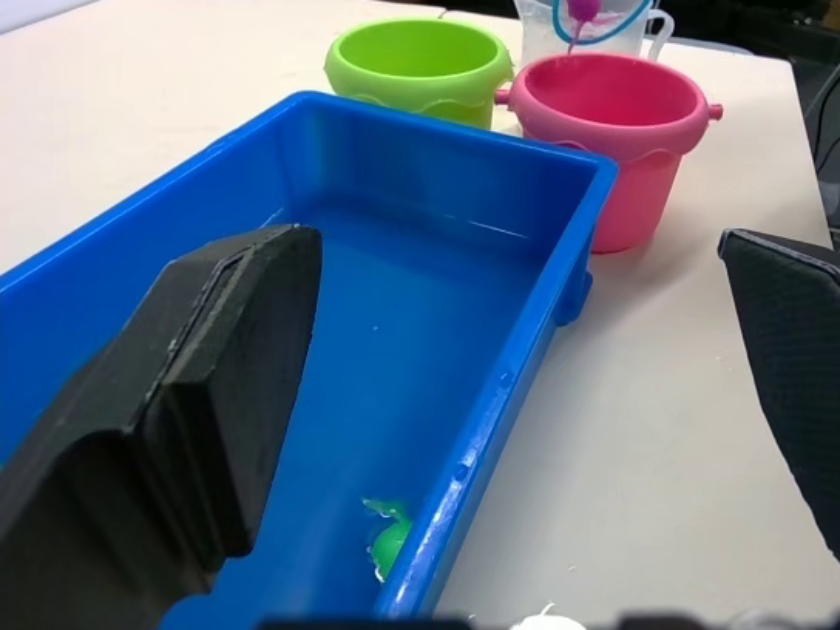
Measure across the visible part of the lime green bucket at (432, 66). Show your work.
Physical size ≈ 10.9 cm
Edge pixels: (332, 45), (503, 82)
Apparent size = sqrt((503 - 332)^2 + (82 - 45)^2) = 175 px
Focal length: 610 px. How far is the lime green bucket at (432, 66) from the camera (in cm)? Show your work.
Distance from the camera = focal length * physical size / apparent size = 610 * 10.9 / 175 = 38.0 cm
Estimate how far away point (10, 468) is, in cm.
5.3
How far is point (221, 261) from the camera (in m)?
0.073
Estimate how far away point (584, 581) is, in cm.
20.7
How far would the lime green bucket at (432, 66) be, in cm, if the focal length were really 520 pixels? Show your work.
Distance from the camera = focal length * physical size / apparent size = 520 * 10.9 / 175 = 32.4 cm
